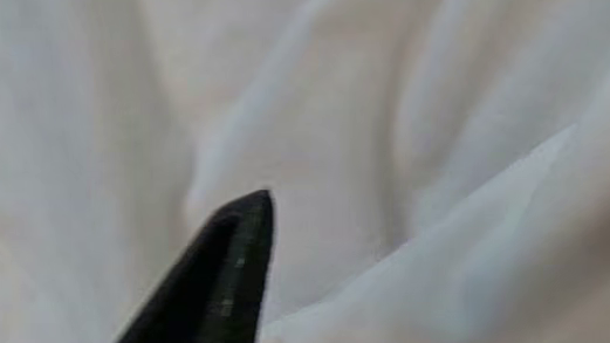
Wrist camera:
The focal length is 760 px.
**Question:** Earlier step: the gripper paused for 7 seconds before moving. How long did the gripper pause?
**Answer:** 7 seconds

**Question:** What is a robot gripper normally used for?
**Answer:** It is used to grasp and move objects.

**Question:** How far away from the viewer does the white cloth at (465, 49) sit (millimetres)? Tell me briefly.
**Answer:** Approximately 148 mm.

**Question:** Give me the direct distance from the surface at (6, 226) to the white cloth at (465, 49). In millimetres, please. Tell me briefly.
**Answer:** It's about 120 mm.

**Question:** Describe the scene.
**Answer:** Pale, whitish fabric with soft folds fills the view, and the image is quite blurry. A dark, pointed gripper tip reaches in from the bottom edge, left of center.

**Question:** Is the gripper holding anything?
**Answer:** Nothing visibly held; contact is unclear

